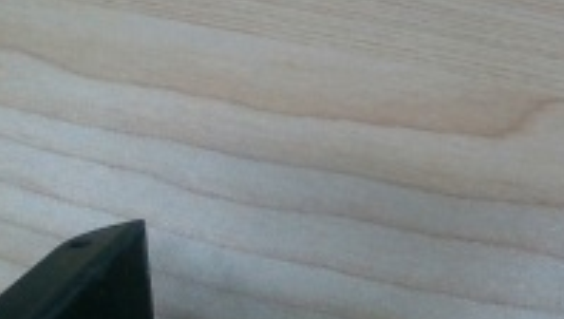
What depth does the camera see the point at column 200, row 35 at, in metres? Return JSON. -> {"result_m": 0.143}
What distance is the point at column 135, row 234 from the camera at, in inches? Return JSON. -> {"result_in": 3.5}
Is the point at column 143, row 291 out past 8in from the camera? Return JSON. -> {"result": false}
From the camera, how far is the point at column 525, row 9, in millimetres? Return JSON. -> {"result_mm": 137}
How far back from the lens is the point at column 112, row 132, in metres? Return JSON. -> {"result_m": 0.132}
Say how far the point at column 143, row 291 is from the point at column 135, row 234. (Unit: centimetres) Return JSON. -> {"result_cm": 0.8}
